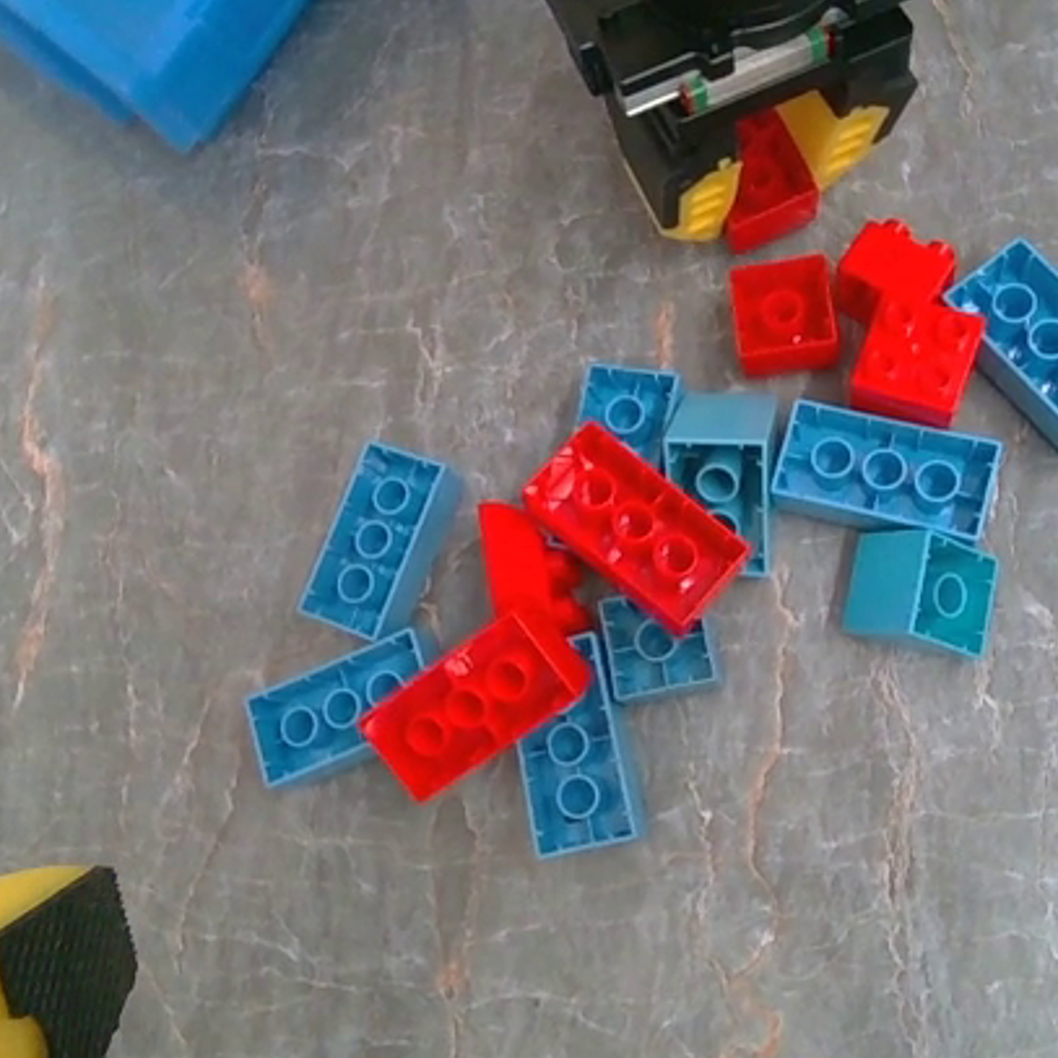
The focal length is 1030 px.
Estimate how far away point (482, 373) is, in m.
0.376
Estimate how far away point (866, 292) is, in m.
0.323
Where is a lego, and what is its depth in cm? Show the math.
Position in the image: (648, 565)
Edge pixels: (551, 460), (719, 595)
Size in pixels = √((719 - 551)² + (595 - 460)²) = 216 px
Actual size ≈ 6.5 cm
Depth = focal length · actual size / size in pixels = 1030 · 6.5 / 216 = 31.0 cm
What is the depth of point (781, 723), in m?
0.323
